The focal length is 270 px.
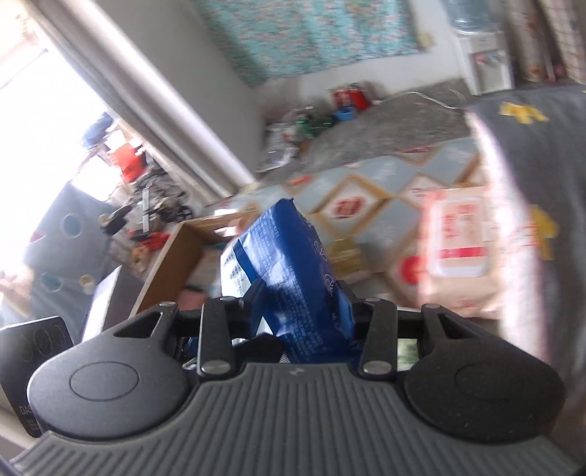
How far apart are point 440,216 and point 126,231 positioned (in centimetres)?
282.4

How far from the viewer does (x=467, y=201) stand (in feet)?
1.041

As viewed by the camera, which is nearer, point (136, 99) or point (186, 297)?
point (186, 297)

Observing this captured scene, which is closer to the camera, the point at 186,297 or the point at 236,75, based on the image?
the point at 186,297

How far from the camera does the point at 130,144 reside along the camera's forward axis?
2087 millimetres

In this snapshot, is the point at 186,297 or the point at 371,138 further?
the point at 371,138

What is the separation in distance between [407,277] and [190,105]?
157.9 centimetres

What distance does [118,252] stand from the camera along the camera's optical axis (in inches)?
91.88

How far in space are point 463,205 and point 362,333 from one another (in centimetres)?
30.6

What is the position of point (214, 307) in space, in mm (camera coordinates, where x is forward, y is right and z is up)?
(93, -31, -29)

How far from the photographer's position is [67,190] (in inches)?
75.68

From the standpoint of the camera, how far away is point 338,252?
0.441m

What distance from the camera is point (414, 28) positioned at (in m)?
1.164

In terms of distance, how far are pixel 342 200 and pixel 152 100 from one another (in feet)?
5.086

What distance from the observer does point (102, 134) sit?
6.198 feet

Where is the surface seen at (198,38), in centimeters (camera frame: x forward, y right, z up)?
(146.7, -69.2, 130.2)

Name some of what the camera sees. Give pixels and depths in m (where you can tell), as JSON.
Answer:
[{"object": "pink wipes pack", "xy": [462, 249], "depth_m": 0.291}, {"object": "grey blanket", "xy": [557, 154]}, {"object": "patterned bench", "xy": [385, 190], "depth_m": 0.493}]

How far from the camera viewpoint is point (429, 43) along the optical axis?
120.5 centimetres
